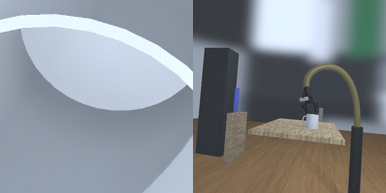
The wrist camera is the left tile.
Q: So how far away from us is the mug near column 102, row 116 in this picture in mm?
A: 229mm.
Q: So how far away from us is pixel column 157, row 68 in this picture in mm?
A: 219mm.
Q: So how far away from us is pixel column 44, row 34 in this picture in mm?
A: 219mm.
Q: So how far away from us is pixel column 39, row 46 in this picture in mm?
A: 222mm.
